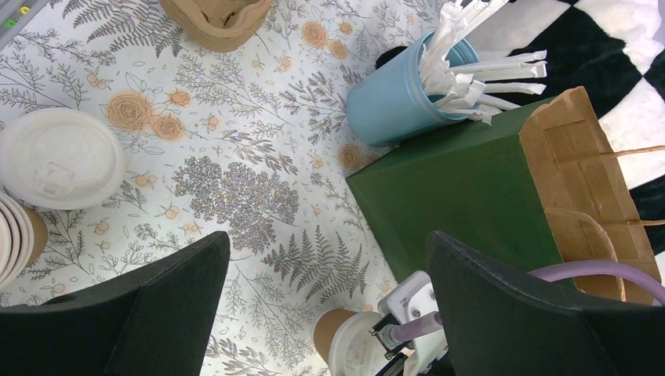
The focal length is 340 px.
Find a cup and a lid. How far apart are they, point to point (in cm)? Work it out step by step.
Cup: pixel (394, 113), depth ~ 40.9 cm
Lid: pixel (61, 149), depth ~ 30.8 cm
Difference across the image ~ 32.9 cm
Depth difference = 40.9 - 30.8 = 10.1 cm
Total distance = sqrt(difference across the image**2 + depth difference**2) = sqrt(32.9**2 + 10.1**2) = 34.4 cm
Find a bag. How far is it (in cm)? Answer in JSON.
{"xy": [514, 184], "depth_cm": 26.1}
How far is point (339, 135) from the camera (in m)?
0.485
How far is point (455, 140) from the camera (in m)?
0.332
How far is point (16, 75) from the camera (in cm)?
33.1
